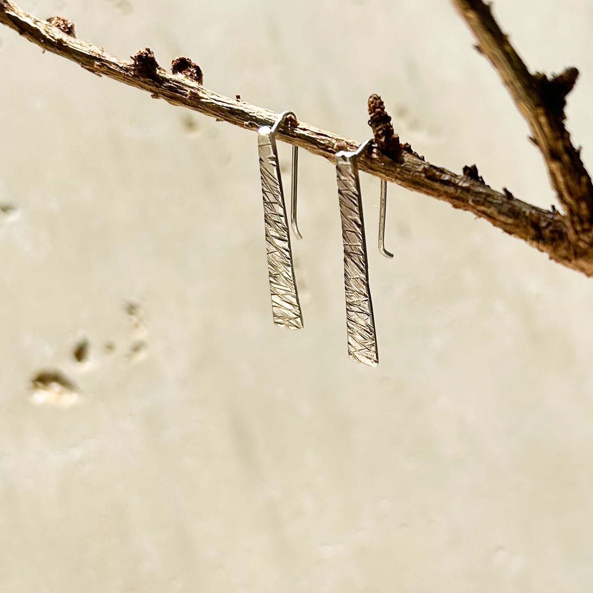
Is the camera more than 2 in away from the silver bar earring @ (357,258)?

Yep

Is the camera more than 2 in away from the knot on branch @ (383,129)?

Yep

Is the camera more than 8 in away from the curved hook wire @ (293,172)?

Nope

Is the camera more than 2.7 in away from the spot at pixel (286,288)?

Yep

